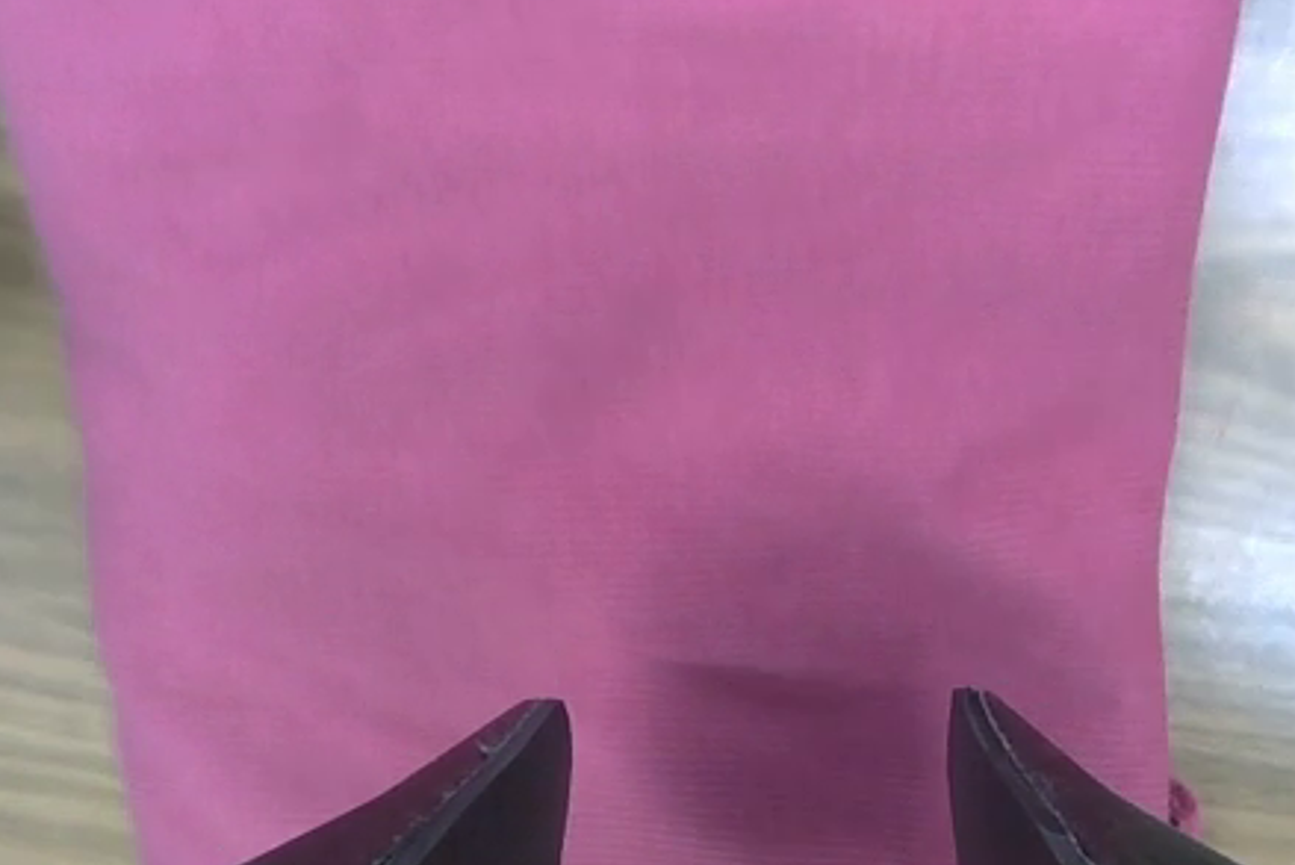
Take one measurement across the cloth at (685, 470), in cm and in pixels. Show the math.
Actual span ≈ 15.8 cm
Edge pixels: (89, 470), (1166, 470)
Span in the image = 1166 − 89 = 1077 px
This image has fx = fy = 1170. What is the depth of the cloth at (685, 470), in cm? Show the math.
Distance = focal length × actual span ÷ span in the image = 1170 × 15.8 ÷ 1077 = 17.2 cm
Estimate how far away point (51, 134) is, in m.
0.156
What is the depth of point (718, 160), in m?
0.153
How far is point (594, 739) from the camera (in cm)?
17.6
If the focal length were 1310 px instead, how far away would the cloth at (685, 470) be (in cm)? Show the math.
Distance = focal length × actual span ÷ span in the image = 1310 × 15.8 ÷ 1077 = 19.2 cm
